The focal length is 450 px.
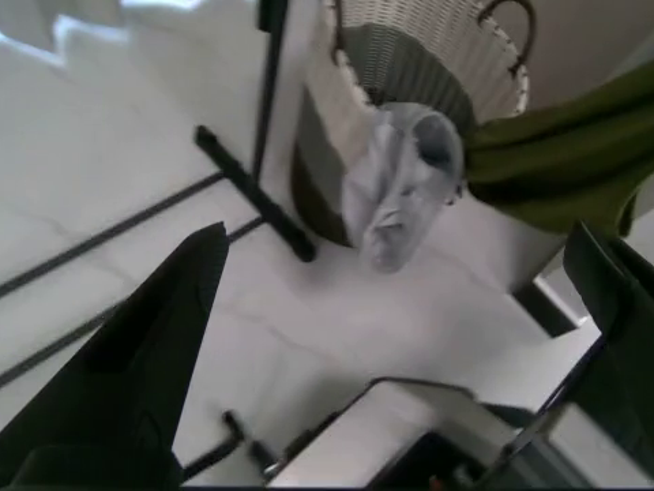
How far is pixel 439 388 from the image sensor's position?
2.223 feet

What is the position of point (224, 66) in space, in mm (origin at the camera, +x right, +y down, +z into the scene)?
(-269, -477, 1192)

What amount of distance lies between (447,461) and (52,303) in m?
0.73

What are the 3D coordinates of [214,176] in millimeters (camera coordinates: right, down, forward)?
(-250, -156, 1019)

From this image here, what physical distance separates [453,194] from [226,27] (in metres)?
0.97

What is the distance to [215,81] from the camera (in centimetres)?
116.3

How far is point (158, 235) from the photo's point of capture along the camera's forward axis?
93.8 cm

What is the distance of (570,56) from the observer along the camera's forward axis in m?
1.21

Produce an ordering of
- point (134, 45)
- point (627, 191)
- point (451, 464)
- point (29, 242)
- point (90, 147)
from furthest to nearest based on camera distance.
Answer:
point (134, 45)
point (90, 147)
point (29, 242)
point (451, 464)
point (627, 191)

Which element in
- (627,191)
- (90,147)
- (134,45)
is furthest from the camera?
(134,45)

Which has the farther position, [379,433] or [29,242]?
[29,242]

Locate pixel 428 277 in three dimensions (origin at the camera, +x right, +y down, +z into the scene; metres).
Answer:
(0.247, 0.077, 1.041)

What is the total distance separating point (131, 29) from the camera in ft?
3.79

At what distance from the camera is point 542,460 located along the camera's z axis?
1.408 ft

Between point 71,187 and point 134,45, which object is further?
point 134,45

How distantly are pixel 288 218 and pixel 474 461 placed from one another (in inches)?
23.86

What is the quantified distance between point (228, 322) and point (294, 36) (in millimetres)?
886

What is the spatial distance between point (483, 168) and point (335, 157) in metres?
0.28

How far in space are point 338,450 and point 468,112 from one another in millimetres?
673

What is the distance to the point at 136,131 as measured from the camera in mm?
1039

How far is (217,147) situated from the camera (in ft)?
3.41

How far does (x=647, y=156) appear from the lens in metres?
0.42

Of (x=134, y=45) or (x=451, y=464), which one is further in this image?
(x=134, y=45)
